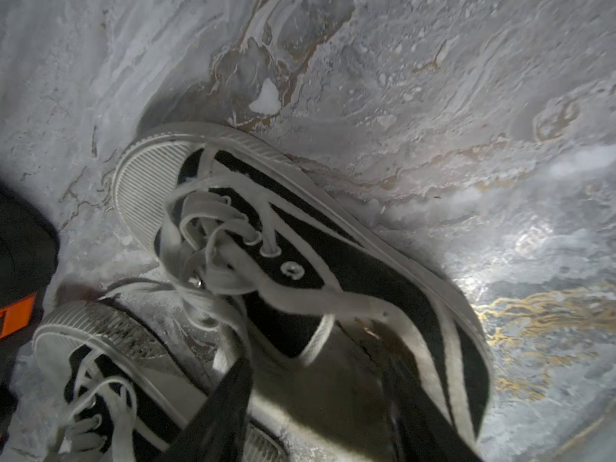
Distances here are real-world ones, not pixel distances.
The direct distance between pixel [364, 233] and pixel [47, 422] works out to forty-two centimetres.
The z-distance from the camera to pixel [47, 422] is thirty-one centimetres.
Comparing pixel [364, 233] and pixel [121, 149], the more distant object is pixel [121, 149].
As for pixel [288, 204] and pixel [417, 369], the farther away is pixel [288, 204].
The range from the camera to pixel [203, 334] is twenty-three centimetres.
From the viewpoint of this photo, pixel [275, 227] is twelve centimetres away.
